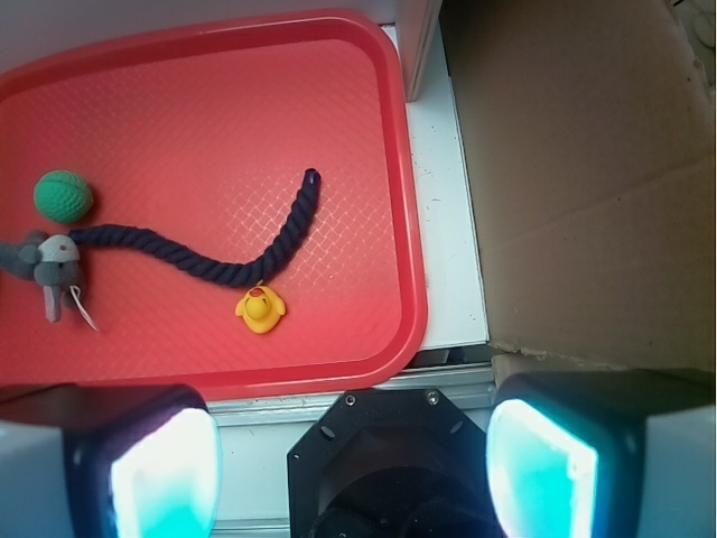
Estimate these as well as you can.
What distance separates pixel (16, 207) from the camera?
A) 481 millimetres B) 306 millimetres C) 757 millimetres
B)
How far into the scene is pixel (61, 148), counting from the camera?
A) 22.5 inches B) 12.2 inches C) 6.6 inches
B)
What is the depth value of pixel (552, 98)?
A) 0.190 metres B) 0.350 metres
A)
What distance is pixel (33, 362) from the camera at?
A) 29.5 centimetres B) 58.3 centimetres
A)
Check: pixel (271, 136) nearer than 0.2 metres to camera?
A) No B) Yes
A)
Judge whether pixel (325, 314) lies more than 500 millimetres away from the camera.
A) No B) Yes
A)
